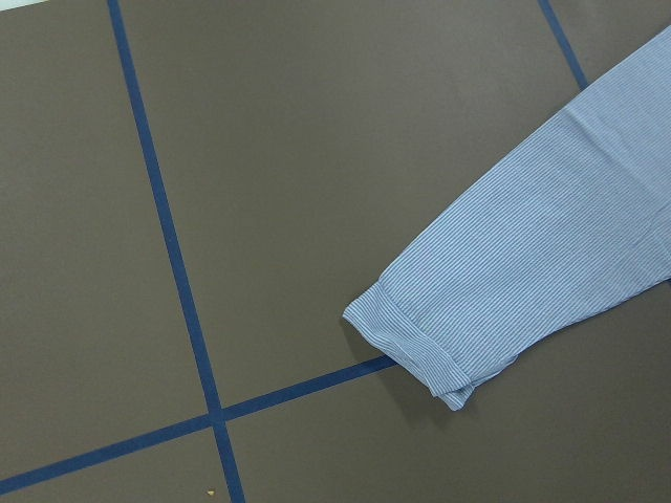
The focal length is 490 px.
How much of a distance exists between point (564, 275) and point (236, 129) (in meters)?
0.306

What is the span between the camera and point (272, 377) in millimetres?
377

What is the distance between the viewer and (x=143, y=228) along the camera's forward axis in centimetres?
39.6

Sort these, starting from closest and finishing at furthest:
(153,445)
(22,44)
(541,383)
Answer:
(153,445)
(541,383)
(22,44)

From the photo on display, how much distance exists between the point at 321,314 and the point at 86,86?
0.283 meters

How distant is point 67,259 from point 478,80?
1.270 ft

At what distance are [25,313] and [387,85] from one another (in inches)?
13.95

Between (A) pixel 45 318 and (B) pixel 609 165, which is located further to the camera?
(B) pixel 609 165

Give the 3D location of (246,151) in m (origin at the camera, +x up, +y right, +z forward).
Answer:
(0.088, -0.076, 0.417)

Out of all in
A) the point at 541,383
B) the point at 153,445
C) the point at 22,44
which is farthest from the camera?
the point at 22,44

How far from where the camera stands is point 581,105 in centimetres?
44.9

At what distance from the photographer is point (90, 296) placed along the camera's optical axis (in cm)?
38.0

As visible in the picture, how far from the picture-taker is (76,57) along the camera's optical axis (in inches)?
16.77

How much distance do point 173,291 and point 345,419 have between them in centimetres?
16.7

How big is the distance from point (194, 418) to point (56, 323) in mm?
130

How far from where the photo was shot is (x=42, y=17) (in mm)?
433

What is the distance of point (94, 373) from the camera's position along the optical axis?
368 millimetres

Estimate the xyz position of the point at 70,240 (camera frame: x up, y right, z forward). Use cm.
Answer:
(1.1, -21.2, 38.9)

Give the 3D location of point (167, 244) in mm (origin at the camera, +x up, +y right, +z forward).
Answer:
(8, -136, 394)

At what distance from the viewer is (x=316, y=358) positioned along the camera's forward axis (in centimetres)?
38.2

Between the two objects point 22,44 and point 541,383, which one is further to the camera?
point 22,44

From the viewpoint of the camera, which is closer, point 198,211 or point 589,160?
point 198,211

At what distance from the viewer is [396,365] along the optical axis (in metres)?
0.386
